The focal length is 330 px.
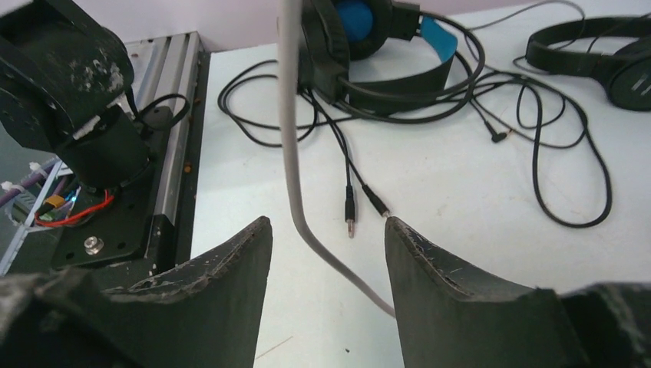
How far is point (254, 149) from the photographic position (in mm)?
335

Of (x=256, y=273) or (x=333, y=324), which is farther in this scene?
(x=333, y=324)

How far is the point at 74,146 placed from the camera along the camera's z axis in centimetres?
25.2

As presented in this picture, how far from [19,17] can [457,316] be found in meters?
0.29

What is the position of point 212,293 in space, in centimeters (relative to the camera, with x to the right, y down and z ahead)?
(-2.6, 2.5, 7.5)

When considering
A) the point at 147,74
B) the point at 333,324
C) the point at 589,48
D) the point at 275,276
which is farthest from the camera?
the point at 147,74

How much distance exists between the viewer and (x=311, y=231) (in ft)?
0.85

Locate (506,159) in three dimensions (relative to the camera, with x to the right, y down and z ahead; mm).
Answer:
(162, -23, 300)

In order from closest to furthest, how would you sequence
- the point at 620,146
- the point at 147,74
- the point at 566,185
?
the point at 566,185 < the point at 620,146 < the point at 147,74

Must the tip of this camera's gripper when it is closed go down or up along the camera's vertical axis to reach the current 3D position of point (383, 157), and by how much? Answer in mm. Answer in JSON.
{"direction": "up", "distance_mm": 43}

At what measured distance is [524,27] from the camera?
1.495ft

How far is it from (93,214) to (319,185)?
0.20 metres

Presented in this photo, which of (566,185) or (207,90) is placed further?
(207,90)

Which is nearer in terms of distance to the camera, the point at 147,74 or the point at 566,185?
the point at 566,185

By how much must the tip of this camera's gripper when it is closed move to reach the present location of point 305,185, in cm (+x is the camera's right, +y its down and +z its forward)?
(-1.9, -1.7, 15.0)

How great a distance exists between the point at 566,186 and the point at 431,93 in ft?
0.46

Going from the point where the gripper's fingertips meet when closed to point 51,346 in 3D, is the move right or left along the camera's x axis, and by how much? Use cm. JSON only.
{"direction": "left", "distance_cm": 3.0}

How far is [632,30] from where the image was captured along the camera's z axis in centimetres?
39.6

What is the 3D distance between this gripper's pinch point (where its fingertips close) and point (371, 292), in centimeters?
10.2

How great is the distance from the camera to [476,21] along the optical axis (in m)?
0.48

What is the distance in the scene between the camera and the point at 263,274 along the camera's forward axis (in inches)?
5.08

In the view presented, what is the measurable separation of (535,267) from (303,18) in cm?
29.9

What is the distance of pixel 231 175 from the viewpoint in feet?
1.03

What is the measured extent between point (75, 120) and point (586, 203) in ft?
1.27

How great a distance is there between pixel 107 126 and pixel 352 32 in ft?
0.95

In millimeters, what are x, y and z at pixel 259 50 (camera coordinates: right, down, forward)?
(-98, -193, 472)

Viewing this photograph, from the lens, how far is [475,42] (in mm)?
353
